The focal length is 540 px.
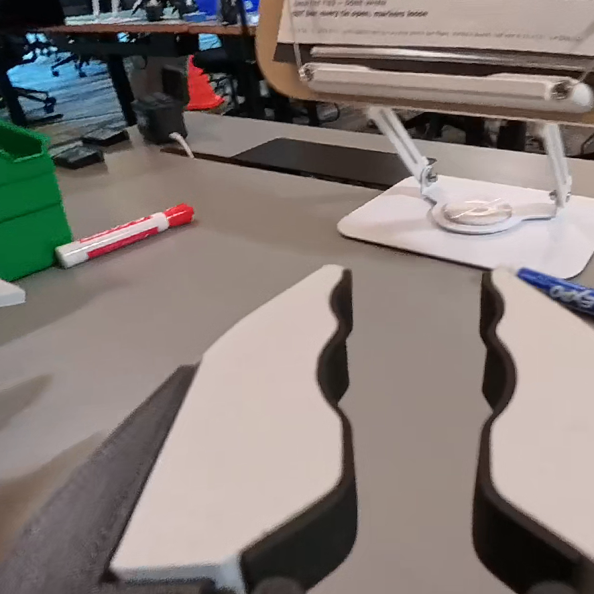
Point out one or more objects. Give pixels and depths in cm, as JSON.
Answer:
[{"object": "document stand", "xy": [493, 217], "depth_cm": 45.3}]

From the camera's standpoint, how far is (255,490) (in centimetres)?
7.5

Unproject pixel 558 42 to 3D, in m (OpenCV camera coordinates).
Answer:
(0.156, -0.151, 0.294)

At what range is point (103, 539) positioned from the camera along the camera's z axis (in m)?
0.073

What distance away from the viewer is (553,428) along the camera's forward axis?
76 millimetres

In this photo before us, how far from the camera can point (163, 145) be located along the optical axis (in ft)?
2.702

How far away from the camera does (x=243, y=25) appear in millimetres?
2111

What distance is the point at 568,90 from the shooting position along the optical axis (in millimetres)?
291

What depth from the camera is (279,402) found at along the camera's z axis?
8.9 cm

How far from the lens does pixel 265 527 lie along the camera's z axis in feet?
0.229
